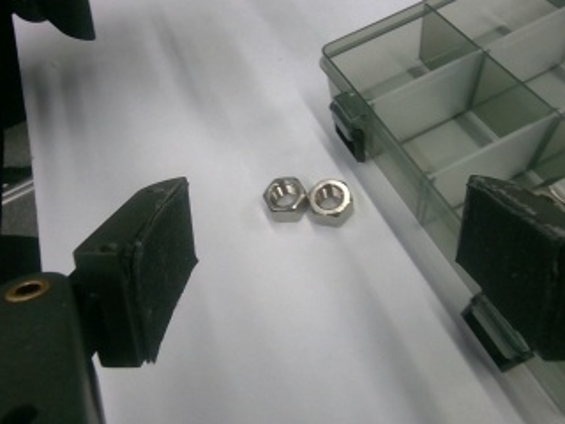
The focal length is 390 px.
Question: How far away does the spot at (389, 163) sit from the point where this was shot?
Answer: 7.1 inches.

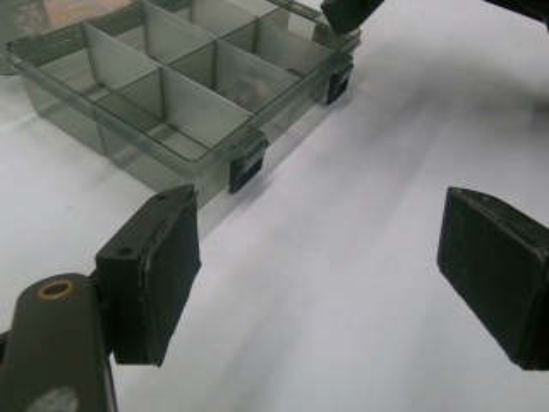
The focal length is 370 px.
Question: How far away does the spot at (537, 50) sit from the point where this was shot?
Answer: 16.5 inches.

